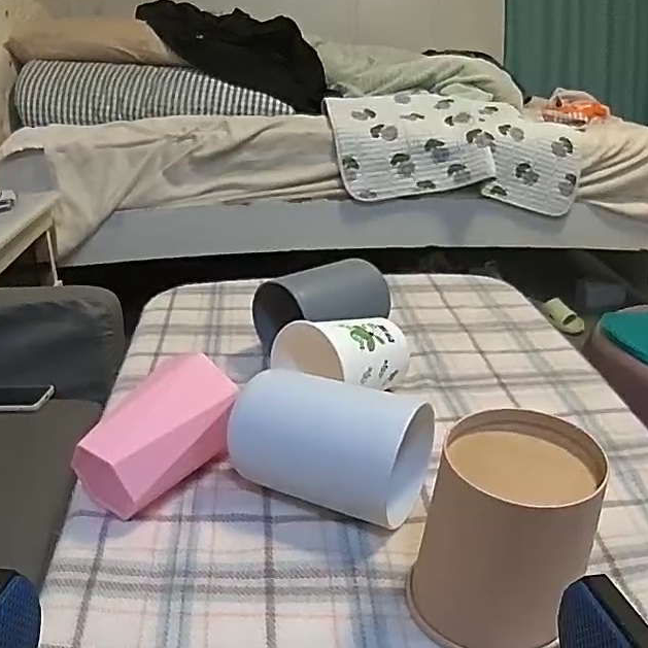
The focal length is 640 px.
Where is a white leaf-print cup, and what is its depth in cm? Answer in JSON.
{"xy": [342, 351], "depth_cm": 40.1}
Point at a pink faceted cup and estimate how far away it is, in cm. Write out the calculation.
Pixel: (157, 444)
Edges: (92, 500), (228, 375)
Span in pixels = sqrt((228 - 92)^2 + (500 - 375)^2) = 185 px
Actual span ≈ 10.9 cm
Depth = focal length * actual span / span in pixels = 640 * 10.9 / 185 = 37.7 cm
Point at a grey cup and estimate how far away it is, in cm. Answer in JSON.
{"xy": [321, 300], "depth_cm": 48.8}
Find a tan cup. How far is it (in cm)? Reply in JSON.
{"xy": [502, 537], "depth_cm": 23.4}
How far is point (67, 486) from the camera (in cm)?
69.8
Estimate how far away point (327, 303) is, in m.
0.49
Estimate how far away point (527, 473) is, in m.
0.25
